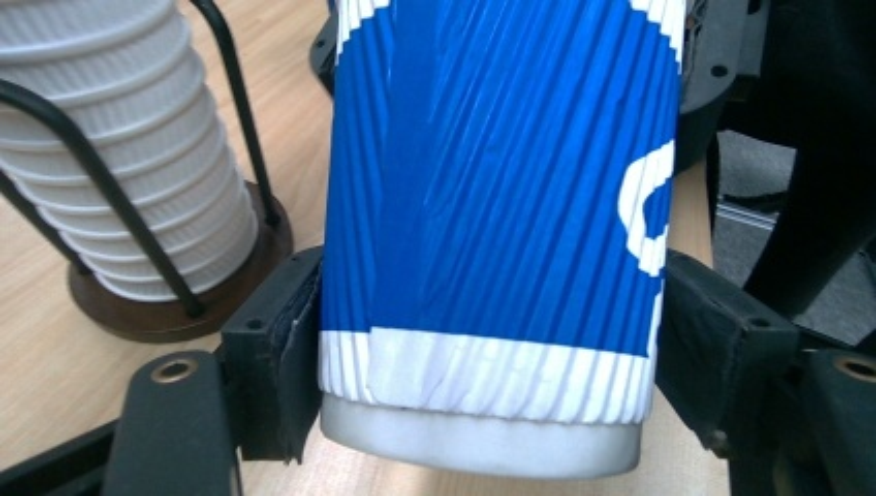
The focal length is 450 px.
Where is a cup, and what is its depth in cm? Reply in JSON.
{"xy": [507, 98], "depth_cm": 5.9}
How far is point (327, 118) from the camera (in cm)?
33.5
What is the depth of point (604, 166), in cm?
6.1
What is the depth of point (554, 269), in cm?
6.1
